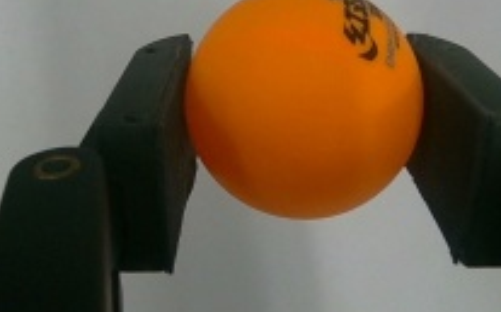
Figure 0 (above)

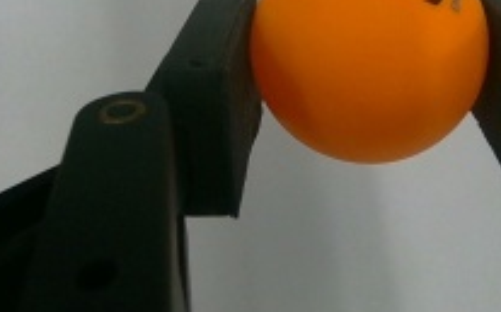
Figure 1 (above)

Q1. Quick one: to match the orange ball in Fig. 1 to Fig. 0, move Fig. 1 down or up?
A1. down

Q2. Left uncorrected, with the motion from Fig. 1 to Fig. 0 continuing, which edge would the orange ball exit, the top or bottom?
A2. bottom

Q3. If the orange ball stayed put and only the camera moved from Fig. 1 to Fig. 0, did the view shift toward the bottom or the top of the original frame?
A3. the top

